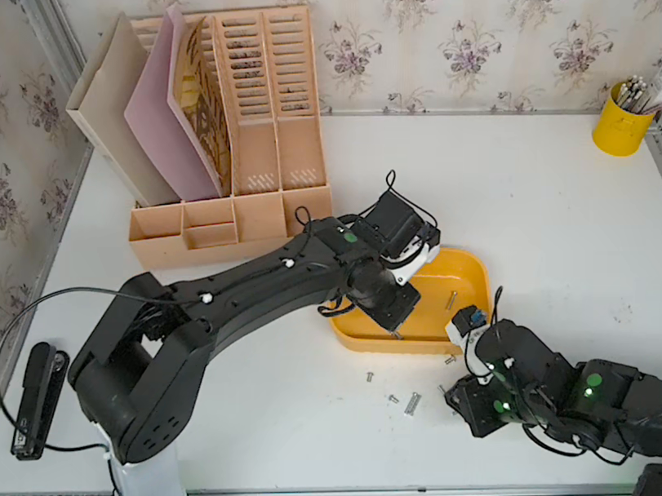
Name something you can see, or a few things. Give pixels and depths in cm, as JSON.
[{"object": "pink folder", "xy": [171, 150], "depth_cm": 95.1}, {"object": "beige folder", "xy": [102, 99], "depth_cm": 84.8}, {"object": "yellow pen holder cup", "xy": [619, 130], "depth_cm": 111.5}, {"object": "pens in cup", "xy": [650, 98], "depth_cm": 109.2}]
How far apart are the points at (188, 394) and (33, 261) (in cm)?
71.2
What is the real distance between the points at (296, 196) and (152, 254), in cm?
24.9
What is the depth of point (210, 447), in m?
0.897
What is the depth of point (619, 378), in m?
0.599
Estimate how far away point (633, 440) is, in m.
0.564
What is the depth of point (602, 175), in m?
1.163
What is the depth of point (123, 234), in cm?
93.9
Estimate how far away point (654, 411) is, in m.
0.552
